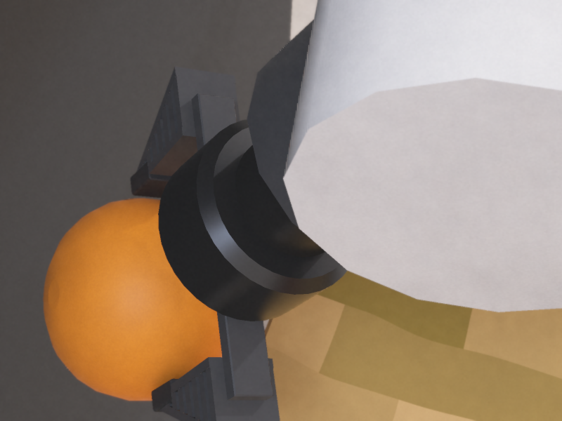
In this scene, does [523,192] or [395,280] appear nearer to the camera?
[523,192]

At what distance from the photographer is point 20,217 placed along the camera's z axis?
24.85 inches

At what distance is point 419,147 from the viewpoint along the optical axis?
0.296m

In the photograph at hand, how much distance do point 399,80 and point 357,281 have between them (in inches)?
14.46

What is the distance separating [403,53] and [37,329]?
46.5 cm

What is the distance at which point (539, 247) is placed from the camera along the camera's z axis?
0.323m

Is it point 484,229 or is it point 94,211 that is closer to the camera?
point 484,229

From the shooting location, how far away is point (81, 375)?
0.489 metres

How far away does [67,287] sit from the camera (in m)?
0.480

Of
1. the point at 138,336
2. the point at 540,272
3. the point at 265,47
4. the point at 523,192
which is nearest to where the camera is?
the point at 523,192

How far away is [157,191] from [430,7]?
0.240 m

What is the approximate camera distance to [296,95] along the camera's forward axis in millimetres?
356

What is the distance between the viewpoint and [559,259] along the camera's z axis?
32.6 cm

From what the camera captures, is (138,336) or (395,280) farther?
(138,336)

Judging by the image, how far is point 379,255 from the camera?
338 mm

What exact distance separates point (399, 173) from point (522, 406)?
0.330 meters

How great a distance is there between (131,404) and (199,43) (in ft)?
0.960

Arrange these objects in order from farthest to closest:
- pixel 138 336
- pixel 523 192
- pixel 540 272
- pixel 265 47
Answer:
pixel 265 47
pixel 138 336
pixel 540 272
pixel 523 192

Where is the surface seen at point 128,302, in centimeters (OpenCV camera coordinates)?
(-5.5, 3.3, 46.8)

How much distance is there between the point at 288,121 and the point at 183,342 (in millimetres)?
142

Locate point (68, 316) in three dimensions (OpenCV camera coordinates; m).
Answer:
(-0.079, 0.039, 0.478)

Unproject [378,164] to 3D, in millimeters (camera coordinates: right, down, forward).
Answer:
(23, -11, 304)

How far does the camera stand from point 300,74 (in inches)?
13.94
